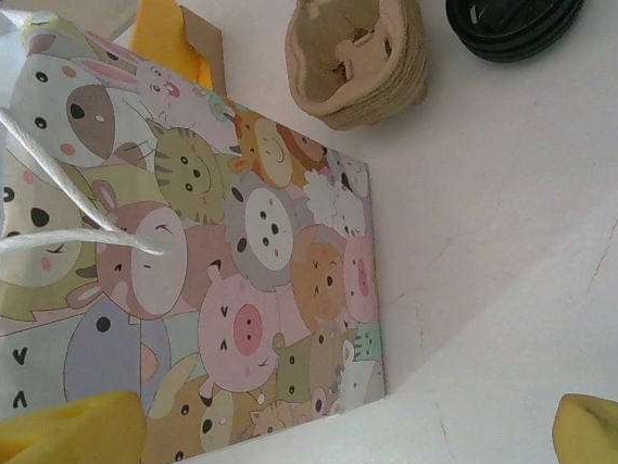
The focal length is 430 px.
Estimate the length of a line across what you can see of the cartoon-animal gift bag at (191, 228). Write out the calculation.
Physical size: about 18.1 cm
Opposite edges: (191, 84), (191, 456)
Apparent size = 456 - 84 = 372 px
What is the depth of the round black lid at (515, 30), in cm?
29.1
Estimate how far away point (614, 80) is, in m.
0.282
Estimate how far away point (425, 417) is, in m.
0.338
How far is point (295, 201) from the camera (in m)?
0.275
